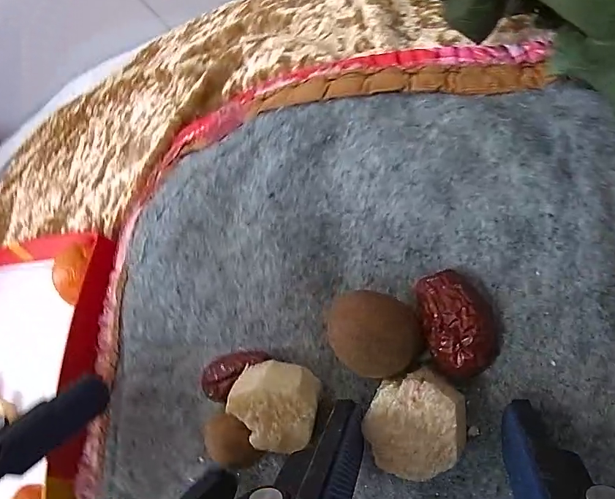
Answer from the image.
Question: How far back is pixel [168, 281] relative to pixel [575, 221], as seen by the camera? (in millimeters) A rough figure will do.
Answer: 79 mm

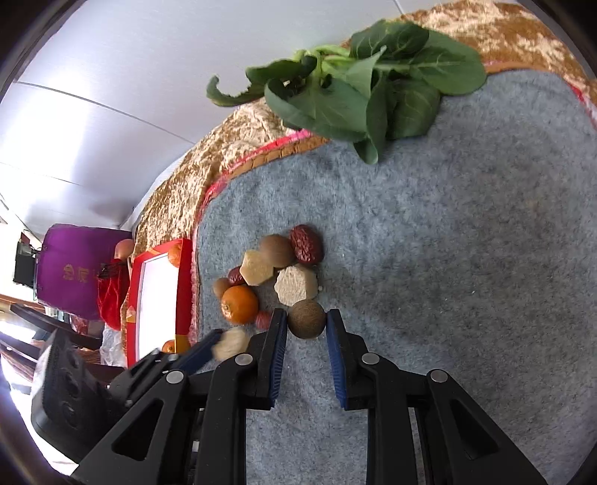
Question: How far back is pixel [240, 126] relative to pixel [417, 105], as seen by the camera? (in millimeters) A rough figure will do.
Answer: 159 mm

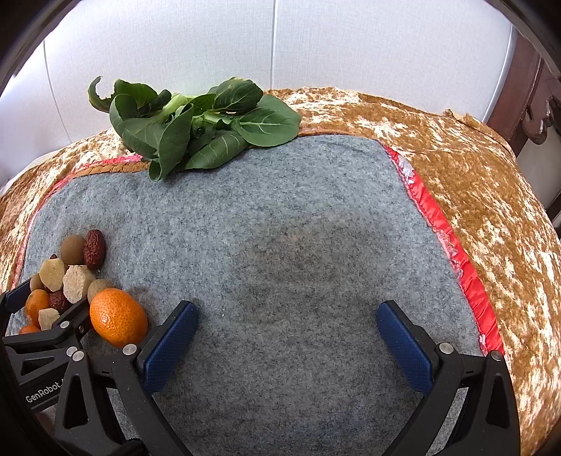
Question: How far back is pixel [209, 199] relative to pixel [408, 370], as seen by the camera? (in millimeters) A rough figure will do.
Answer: 63 mm

